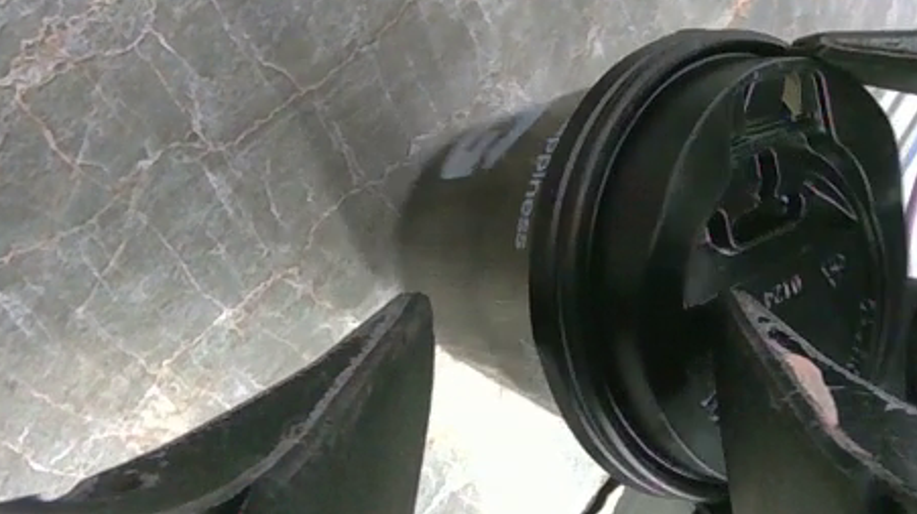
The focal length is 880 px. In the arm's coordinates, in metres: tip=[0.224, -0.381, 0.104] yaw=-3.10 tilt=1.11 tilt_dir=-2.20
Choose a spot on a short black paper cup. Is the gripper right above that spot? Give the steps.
Short black paper cup: pixel (491, 248)
Spot straight below the gripper: (523, 305)
Error right in the picture ~ 0.003 m
Error up in the picture ~ 0.009 m
Picture right, in the arm's axes = (cos(yaw), sin(yaw)) = (cos(-3.10), sin(-3.10)) = (-0.999, -0.042)
Picture up, in the arm's axes = (-sin(yaw), cos(yaw)) = (0.042, -0.999)
Move = error right * picture right + error up * picture up = 0.003 * (-0.999, -0.042) + 0.009 * (0.042, -0.999) = (-0.003, -0.009) m
Target = tip + move = (0.224, -0.381) + (-0.003, -0.009) = (0.221, -0.390) m
Distance to move = sqrt((-0.003)**2 + (-0.009)**2) = 0.009 m
Lined up (within 0.02 m)? 0.009 < 0.02, so yes
